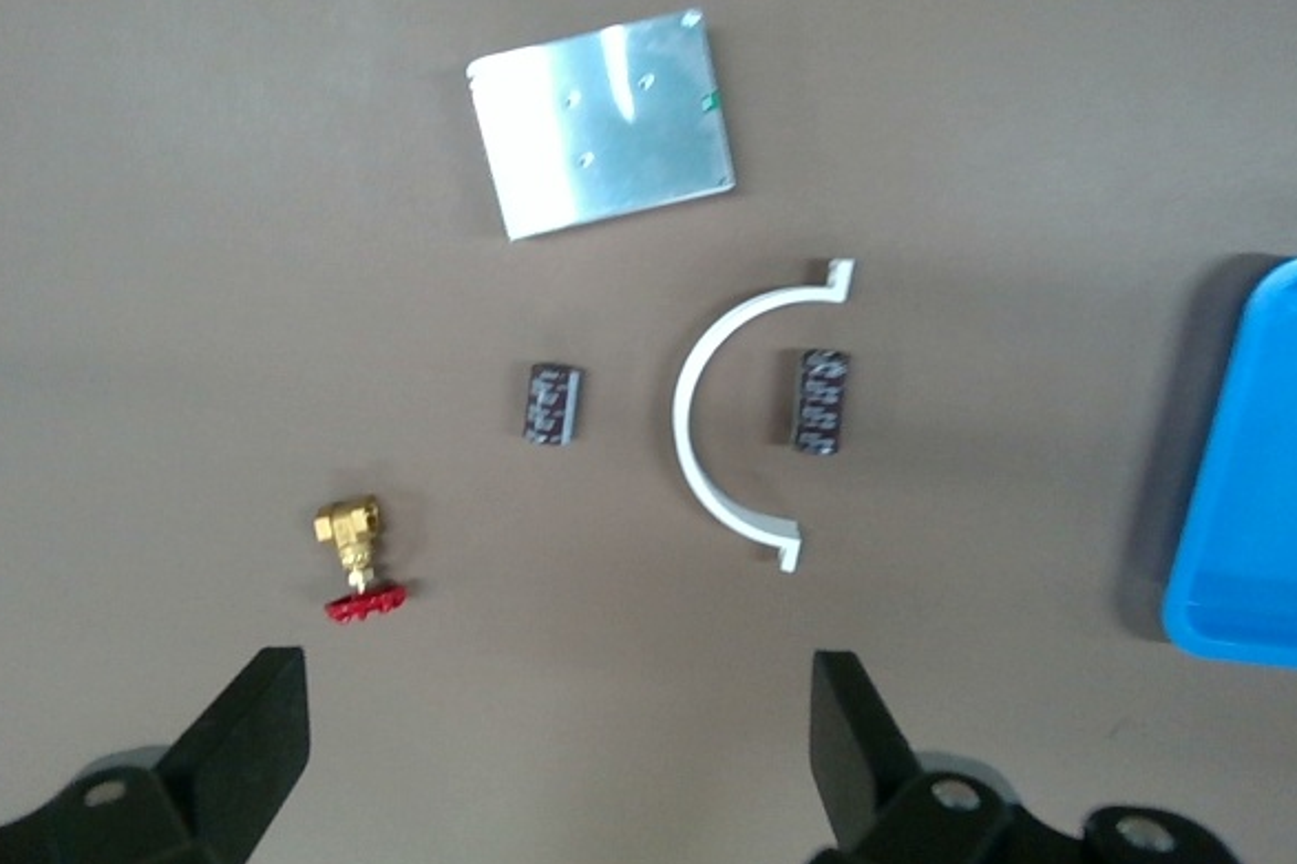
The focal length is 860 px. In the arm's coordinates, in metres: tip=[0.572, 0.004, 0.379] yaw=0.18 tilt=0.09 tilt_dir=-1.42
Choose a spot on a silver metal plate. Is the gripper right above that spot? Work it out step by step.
Silver metal plate: at (602, 122)
Where the gripper would land: (597, 364)
Error right in the picture ≈ 0.007 m
Error up in the picture ≈ 0.143 m
Picture right, in the arm's axes = (cos(yaw), sin(yaw)) = (cos(0.18), sin(0.18)) = (0.984, 0.179)
Picture up, in the arm's axes = (-sin(yaw), cos(yaw)) = (-0.179, 0.984)
Move = error right * picture right + error up * picture up = 0.007 * (0.984, 0.179) + 0.143 * (-0.179, 0.984) = (-0.019, 0.142) m
Target = tip + move = (0.572, 0.004) + (-0.019, 0.142) = (0.553, 0.146) m
Distance to move = sqrt((-0.019)^2 + 0.142^2) = 0.143 m
Lined up (within 0.02 m)? 0.143 >= 0.02, so no
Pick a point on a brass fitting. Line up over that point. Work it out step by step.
Brass fitting: at (348, 524)
Where the gripper would land: (597, 364)
Error right in the picture ≈ -0.161 m
Error up in the picture ≈ -0.098 m
Picture right, in the arm's axes = (cos(yaw), sin(yaw)) = (cos(0.18), sin(0.18)) = (0.984, 0.179)
Picture up, in the arm's axes = (-sin(yaw), cos(yaw)) = (-0.179, 0.984)
Move = error right * picture right + error up * picture up = -0.161 * (0.984, 0.179) + (-0.098) * (-0.179, 0.984) = (-0.141, -0.125) m
Target = tip + move = (0.572, 0.004) + (-0.141, -0.125) = (0.431, -0.121) m
Distance to move = sqrt((-0.141)^2 + (-0.125)^2) = 0.188 m
Lined up already (within 0.02 m)? 0.188 >= 0.02, so no
